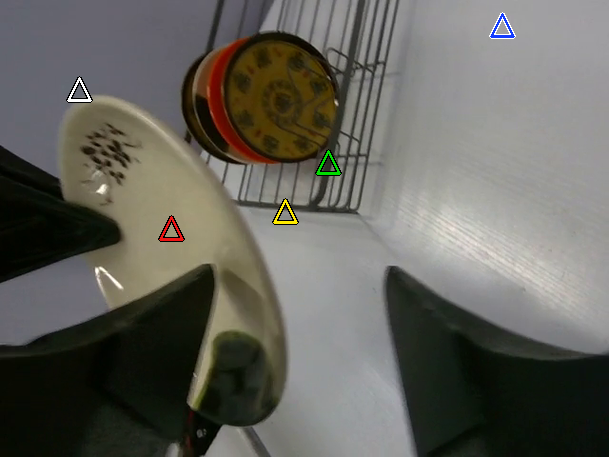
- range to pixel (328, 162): 18in.
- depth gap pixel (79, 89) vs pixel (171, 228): 15in.
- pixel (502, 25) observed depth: 14in.
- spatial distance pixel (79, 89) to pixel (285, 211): 15in.
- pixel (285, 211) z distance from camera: 20in.
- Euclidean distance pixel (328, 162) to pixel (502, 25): 9in.
